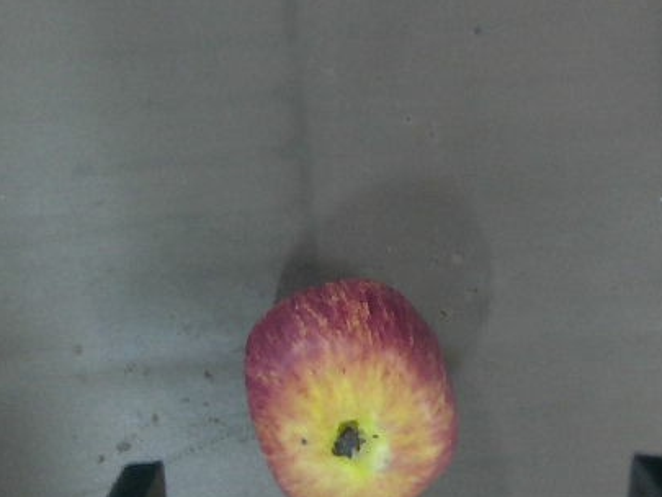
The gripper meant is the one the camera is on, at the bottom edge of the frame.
### Sideways, where's the apple near [350, 393] compared to the fingertips? (in centimeters)
left by 0.9 cm

### Suppose you drive the end effector forward by 11 cm. Would you still come up short of the apple near [350, 393]?
no

